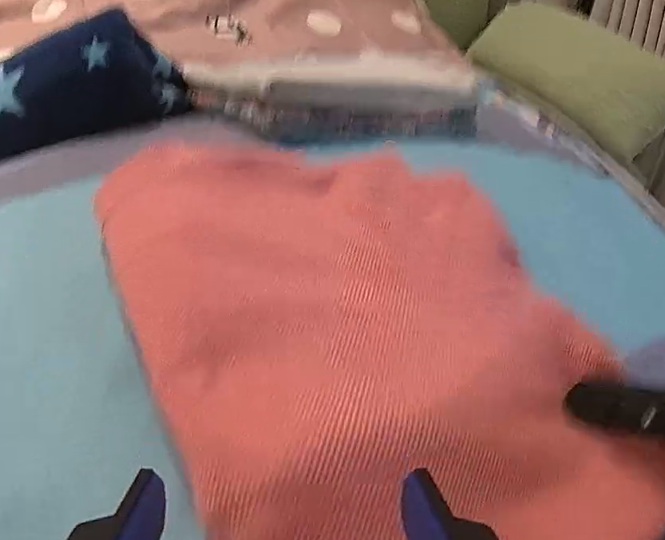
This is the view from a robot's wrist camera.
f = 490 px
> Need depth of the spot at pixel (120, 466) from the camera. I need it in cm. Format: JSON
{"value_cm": 14.3}
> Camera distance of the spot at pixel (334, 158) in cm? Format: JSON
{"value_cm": 33.3}
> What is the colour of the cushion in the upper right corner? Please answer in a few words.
Olive green.
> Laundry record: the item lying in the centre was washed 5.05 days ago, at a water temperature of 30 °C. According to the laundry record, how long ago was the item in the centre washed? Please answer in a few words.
5.05 days ago.
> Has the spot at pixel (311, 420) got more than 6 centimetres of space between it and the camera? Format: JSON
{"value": true}
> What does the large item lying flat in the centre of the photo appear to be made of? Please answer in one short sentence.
It appears to be made of ribbed, knitted fabric.
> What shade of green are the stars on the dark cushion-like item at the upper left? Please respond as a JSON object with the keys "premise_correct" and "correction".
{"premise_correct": false, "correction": "The stars are light blue, not green."}
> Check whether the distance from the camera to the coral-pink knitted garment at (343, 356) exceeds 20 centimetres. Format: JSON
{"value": false}
